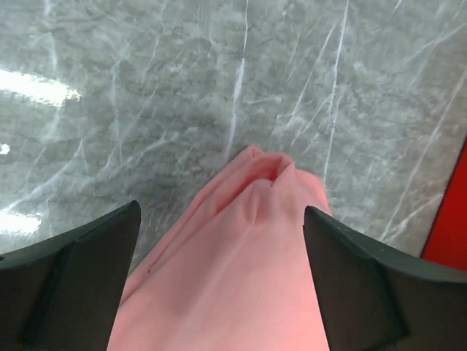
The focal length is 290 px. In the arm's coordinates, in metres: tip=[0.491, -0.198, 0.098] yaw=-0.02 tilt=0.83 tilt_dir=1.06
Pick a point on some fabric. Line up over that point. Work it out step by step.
Fabric: pixel (224, 283)
Where the gripper would land: (176, 183)
Error right in the image ~ 0.024 m
Error up in the image ~ -0.071 m
Image right, in the arm's axes = (cos(yaw), sin(yaw)) = (cos(-0.02), sin(-0.02)) = (1.000, -0.020)
Image up, in the arm's axes = (-sin(yaw), cos(yaw)) = (0.020, 1.000)
Move = error right * image right + error up * image up = 0.024 * (1.000, -0.020) + (-0.071) * (0.020, 1.000) = (0.023, -0.071) m
New position = tip + move = (0.491, -0.198) + (0.023, -0.071) = (0.514, -0.269) m
Distance to move = sqrt(0.023**2 + (-0.071)**2) = 0.075 m
Lined up to begin with (within 0.02 m)? 0.075 >= 0.02, so no
